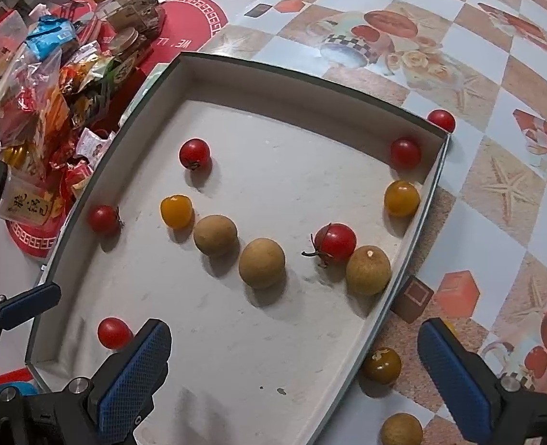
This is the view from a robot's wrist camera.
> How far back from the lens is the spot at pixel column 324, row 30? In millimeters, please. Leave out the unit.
226
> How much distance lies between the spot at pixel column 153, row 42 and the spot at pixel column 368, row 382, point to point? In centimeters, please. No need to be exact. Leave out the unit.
74
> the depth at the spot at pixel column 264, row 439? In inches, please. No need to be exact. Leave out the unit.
6
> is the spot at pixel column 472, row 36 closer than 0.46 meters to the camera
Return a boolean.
true
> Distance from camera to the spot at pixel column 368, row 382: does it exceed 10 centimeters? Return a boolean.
true
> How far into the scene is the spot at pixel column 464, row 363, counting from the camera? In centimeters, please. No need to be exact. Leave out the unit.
7
